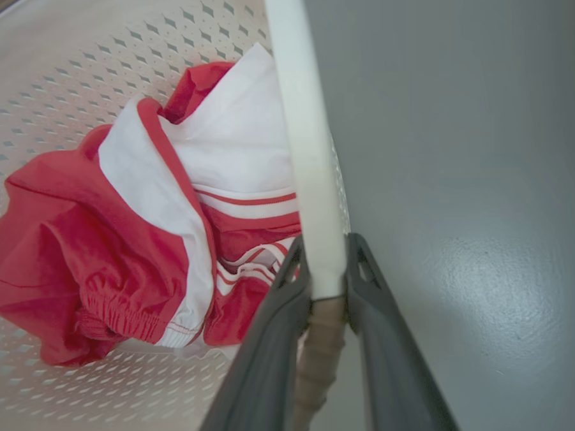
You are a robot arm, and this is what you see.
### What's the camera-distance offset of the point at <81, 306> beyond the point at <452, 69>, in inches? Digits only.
1.3

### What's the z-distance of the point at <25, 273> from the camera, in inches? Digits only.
8.4

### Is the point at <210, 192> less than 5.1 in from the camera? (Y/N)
N.

